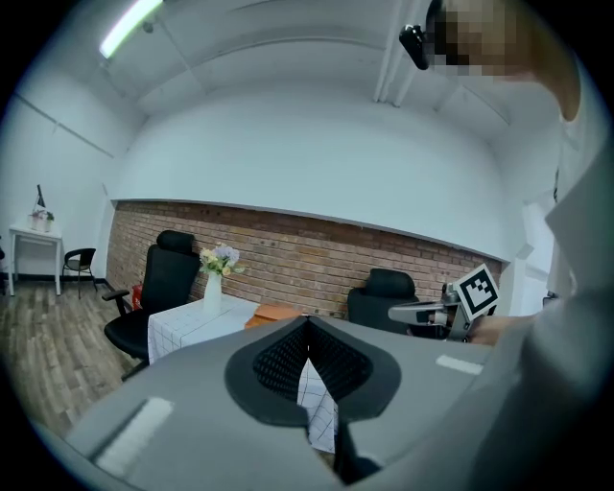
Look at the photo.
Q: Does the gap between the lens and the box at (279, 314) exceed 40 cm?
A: Yes.
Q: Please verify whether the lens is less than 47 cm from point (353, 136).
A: No.
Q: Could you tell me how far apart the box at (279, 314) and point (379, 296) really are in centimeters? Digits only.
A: 61
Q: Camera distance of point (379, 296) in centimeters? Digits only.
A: 83
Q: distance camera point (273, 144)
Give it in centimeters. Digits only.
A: 98
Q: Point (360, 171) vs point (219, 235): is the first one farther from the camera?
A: No.
